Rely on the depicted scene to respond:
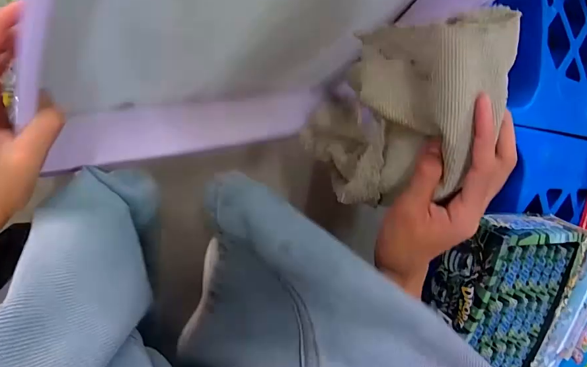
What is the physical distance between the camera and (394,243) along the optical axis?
10.36 inches

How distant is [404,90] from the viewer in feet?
0.786

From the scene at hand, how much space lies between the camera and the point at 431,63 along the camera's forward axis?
0.697 ft

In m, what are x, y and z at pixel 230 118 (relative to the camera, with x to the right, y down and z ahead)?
(-0.054, -0.056, 0.348)

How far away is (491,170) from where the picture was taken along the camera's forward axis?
22.5 centimetres

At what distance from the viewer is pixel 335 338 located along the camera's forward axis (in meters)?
0.230

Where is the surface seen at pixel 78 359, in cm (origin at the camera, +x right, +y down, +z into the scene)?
(-6.8, 6.2, 11.5)

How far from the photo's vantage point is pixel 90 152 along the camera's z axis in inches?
10.34

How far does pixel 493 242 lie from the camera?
34.3 centimetres

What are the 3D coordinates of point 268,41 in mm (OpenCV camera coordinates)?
(-16, -103, 285)

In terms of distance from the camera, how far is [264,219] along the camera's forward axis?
295 millimetres

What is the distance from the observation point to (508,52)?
0.672 feet
